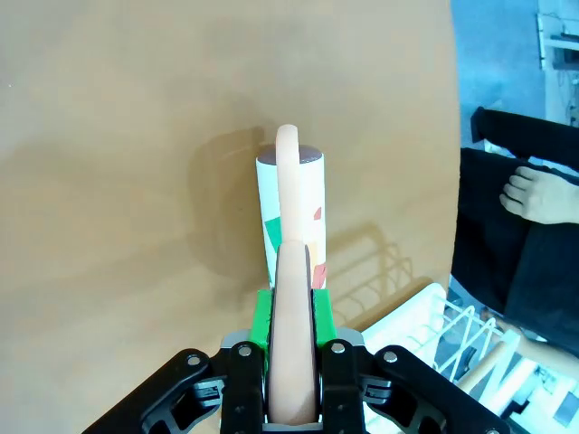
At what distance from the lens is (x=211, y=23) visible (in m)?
0.169

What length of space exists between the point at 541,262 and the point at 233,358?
711 mm

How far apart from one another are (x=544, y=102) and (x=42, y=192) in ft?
10.563

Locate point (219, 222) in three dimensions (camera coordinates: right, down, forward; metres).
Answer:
(-0.047, 0.000, 0.220)

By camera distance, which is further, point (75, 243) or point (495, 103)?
point (495, 103)

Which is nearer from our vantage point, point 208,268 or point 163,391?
point 163,391

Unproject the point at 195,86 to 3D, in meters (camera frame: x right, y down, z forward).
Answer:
(-0.055, -0.082, 0.180)

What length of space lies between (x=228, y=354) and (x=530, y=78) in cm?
279.6

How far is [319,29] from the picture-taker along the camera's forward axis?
203 millimetres

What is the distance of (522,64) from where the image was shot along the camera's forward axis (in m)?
1.733

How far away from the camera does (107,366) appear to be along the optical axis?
212mm

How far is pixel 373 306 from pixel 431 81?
0.237 meters

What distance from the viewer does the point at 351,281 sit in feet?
1.006

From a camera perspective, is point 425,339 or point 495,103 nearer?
point 425,339

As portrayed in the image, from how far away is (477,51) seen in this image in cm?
144.4

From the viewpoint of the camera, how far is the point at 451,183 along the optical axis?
1.103ft

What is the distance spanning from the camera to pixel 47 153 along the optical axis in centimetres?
15.0

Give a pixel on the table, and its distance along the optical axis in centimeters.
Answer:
(109, 181), 17.5 centimeters

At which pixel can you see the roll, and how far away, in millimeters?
[308,194], 171 millimeters
